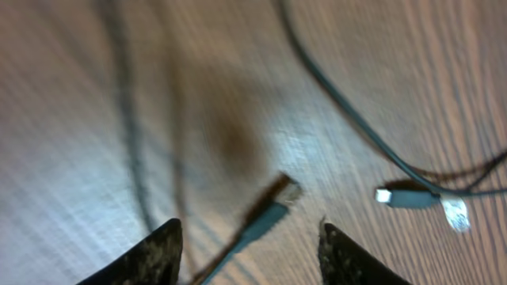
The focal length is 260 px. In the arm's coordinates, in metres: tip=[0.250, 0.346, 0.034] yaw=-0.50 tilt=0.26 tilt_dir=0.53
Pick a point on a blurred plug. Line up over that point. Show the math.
Blurred plug: pixel (265, 218)
Going straight down, the gripper lands at: (241, 187)
Gap right in the image ≈ 0.013 m
Gap up in the image ≈ -0.016 m
Image right, in the arm's axes = (cos(yaw), sin(yaw)) = (cos(-0.50), sin(-0.50)) = (0.878, -0.479)
Image up, in the arm's axes = (-sin(yaw), cos(yaw)) = (0.479, 0.878)
Move = gap right × image right + gap up × image up = 0.013 × (0.878, -0.479) + (-0.016) × (0.479, 0.878) = (0.004, -0.020) m
New position = tip + move = (0.250, 0.346) + (0.004, -0.020) = (0.254, 0.326) m
Distance to move = √(0.004² + (-0.020)²) = 0.02040 m
Lined up already (within 0.02 m)? 0.02040 ≥ 0.02, so no
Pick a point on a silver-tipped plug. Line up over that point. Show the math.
Silver-tipped plug: pixel (412, 197)
Going straight down, the gripper lands at: (241, 187)
Gap right in the image ≈ 0.098 m
Gap up in the image ≈ -0.009 m
Image right, in the arm's axes = (cos(yaw), sin(yaw)) = (cos(-0.50), sin(-0.50)) = (0.878, -0.479)
Image up, in the arm's axes = (-sin(yaw), cos(yaw)) = (0.479, 0.878)
Move = gap right × image right + gap up × image up = 0.098 × (0.878, -0.479) + (-0.009) × (0.479, 0.878) = (0.082, -0.055) m
New position = tip + move = (0.250, 0.346) + (0.082, -0.055) = (0.332, 0.291) m
Distance to move = √(0.082² + (-0.055)²) = 0.099 m
Lined up already (within 0.02 m)? 0.099 ≥ 0.02, so no
